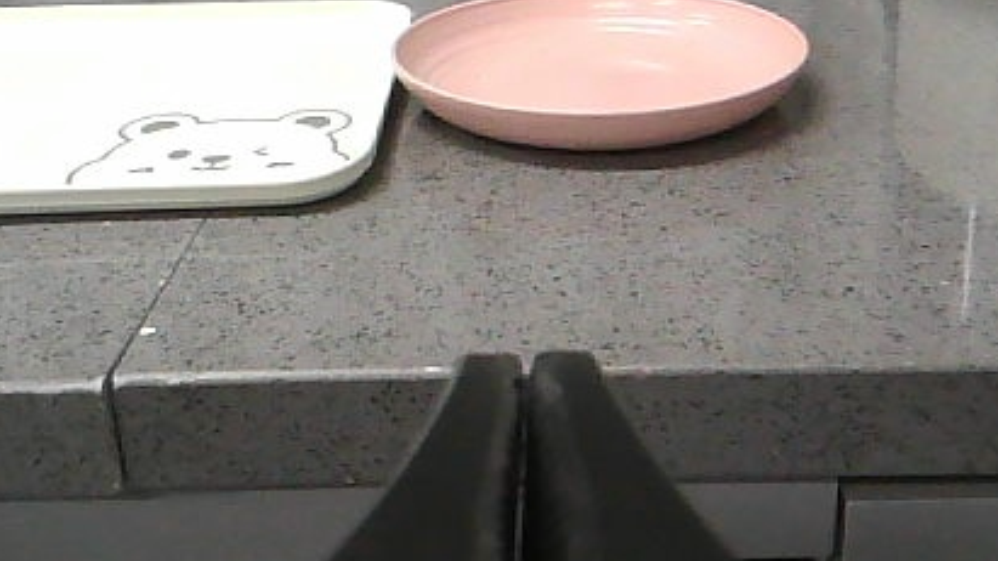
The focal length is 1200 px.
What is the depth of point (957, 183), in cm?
47.8
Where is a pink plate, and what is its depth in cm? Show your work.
Position in the image: (591, 69)
Edge pixels: (397, 68), (797, 68)
Size in the image = 797 - 397 = 400 px
Actual size ≈ 18.6 cm
Depth = focal length · actual size / size in the image = 1200 · 18.6 / 400 = 55.8 cm
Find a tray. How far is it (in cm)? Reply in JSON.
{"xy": [197, 105], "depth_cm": 57.2}
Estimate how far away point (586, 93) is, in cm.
57.1
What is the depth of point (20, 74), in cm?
62.3
